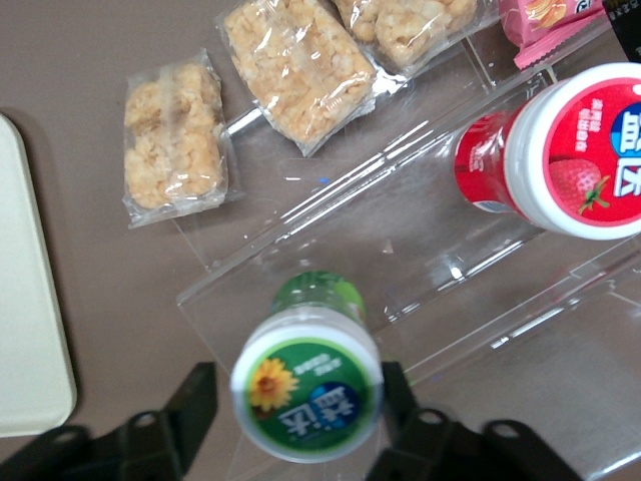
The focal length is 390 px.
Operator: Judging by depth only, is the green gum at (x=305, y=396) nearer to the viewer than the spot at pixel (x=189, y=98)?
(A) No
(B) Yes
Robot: B
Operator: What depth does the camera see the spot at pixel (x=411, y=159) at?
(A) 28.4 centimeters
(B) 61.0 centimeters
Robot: A
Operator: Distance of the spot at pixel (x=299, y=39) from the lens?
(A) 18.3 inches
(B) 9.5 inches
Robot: B
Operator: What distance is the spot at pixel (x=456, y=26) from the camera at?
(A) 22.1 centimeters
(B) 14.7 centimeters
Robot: A
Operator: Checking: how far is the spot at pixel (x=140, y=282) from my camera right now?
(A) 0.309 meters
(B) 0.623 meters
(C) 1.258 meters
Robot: A
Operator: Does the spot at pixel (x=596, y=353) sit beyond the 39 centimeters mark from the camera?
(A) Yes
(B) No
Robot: B
